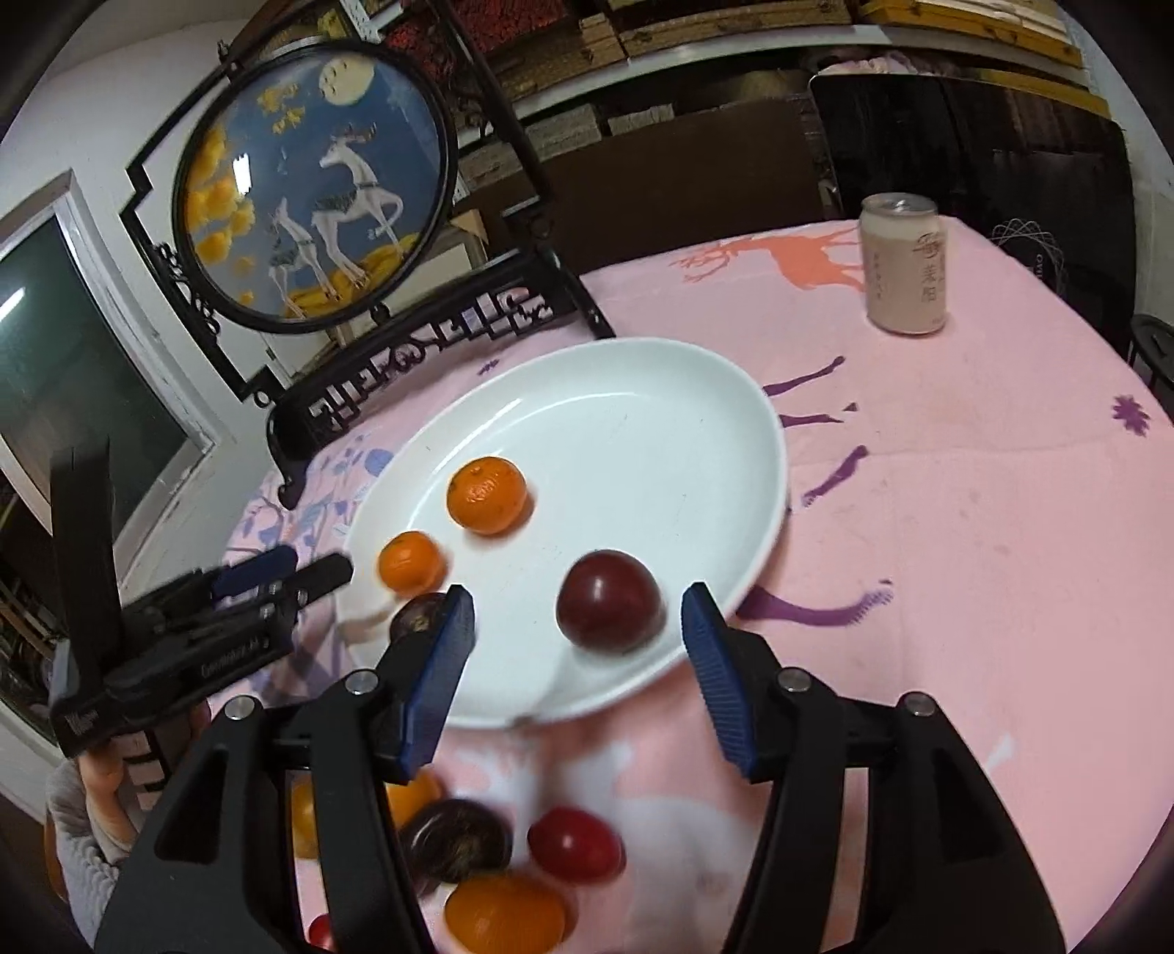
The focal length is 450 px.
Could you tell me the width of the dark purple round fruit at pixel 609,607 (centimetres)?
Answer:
3.9 centimetres
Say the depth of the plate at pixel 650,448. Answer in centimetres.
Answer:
The camera is 25.3 centimetres from the plate at pixel 650,448.
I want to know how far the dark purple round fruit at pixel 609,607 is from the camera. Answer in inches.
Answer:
6.2 inches, roughly.
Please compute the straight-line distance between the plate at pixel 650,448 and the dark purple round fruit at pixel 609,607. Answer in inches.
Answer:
approx 4.7 inches
